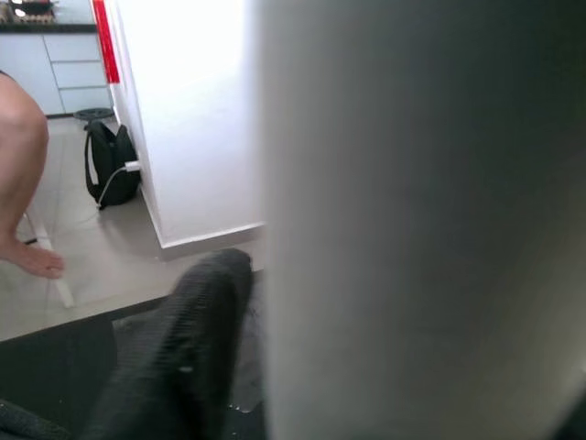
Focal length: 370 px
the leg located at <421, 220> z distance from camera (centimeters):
5.5
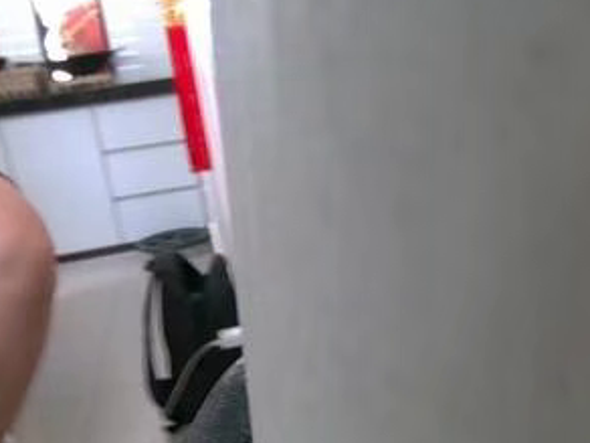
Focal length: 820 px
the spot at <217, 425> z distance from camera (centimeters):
7.4
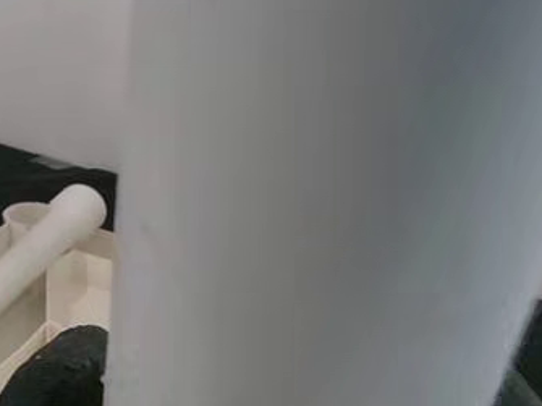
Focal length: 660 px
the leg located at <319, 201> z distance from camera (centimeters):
5.1
